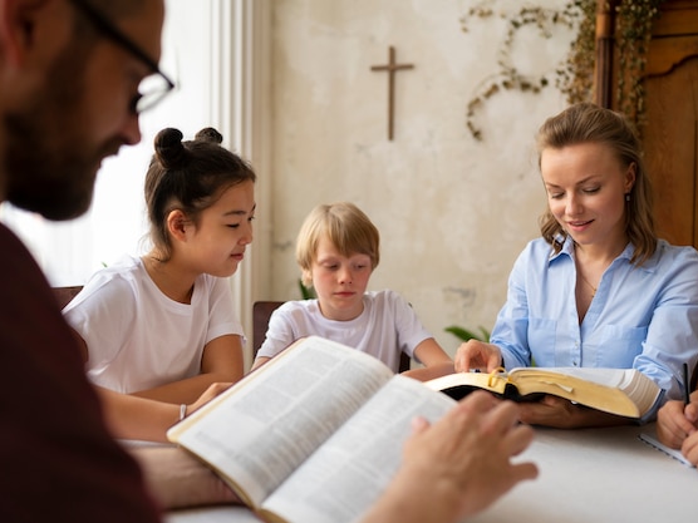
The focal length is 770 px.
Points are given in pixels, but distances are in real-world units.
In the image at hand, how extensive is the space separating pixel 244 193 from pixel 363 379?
1049 millimetres

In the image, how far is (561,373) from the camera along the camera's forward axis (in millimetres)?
1491

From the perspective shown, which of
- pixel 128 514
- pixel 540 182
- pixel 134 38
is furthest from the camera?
pixel 540 182

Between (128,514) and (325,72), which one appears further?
(325,72)

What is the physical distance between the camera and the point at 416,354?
2367 millimetres

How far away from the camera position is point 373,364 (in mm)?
1184

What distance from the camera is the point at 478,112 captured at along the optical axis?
172 inches

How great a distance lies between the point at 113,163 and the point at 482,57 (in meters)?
2.12

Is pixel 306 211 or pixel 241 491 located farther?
pixel 306 211

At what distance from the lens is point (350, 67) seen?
4606 mm

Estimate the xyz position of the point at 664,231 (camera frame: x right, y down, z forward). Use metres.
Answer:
(1.49, -0.14, 3.64)

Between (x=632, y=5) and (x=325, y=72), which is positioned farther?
(x=325, y=72)

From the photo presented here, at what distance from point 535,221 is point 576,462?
3.06m

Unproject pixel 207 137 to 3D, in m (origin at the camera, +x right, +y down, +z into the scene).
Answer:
(-0.40, -0.35, 2.15)

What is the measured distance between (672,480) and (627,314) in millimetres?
794

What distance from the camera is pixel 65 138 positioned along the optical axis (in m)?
0.65

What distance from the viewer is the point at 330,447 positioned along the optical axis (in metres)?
1.02

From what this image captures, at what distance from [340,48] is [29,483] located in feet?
14.4

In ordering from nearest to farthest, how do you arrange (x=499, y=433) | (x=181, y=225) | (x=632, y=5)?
(x=499, y=433) < (x=181, y=225) < (x=632, y=5)

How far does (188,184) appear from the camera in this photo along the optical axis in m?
2.02

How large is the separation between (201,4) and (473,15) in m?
1.53

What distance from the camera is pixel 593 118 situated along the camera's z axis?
2.05 meters

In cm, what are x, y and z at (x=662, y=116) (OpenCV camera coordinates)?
(149, -69, 367)
